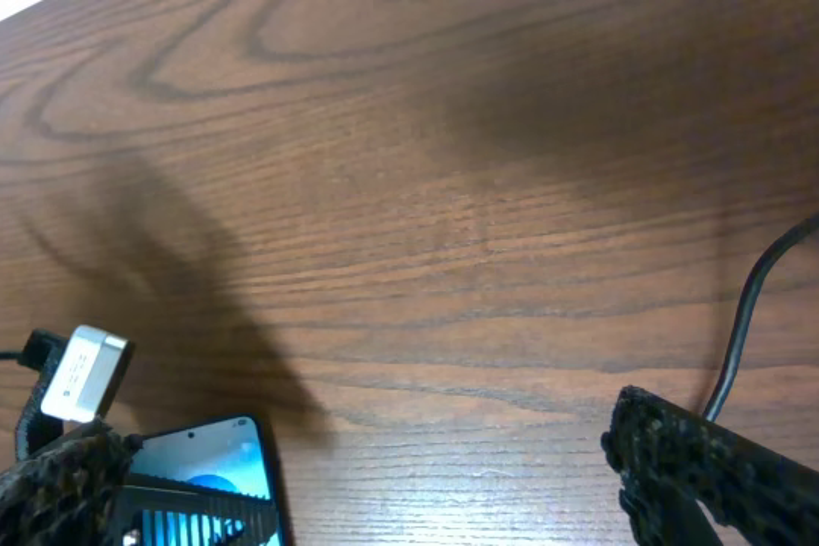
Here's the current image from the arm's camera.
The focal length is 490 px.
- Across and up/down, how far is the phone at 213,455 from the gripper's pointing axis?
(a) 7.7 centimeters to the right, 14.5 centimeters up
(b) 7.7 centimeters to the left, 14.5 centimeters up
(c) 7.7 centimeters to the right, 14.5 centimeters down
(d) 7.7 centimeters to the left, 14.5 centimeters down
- d
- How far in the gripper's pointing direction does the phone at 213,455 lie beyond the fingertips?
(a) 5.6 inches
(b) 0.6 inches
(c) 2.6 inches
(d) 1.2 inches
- a
